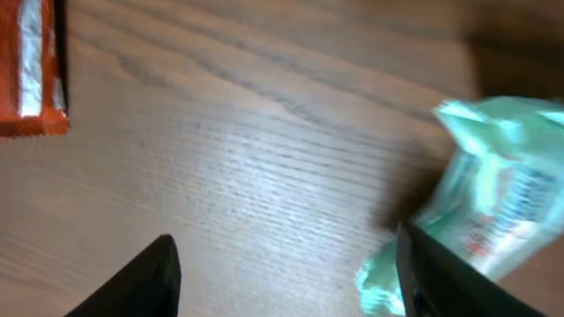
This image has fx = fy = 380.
* **forward reach from the jaw tips to the teal wipes packet at column 542, row 161:** 0.03 m.
* **left-right and up-down from the gripper's centerline to the teal wipes packet at column 542, row 161:** Right 0.09 m; up 0.01 m.
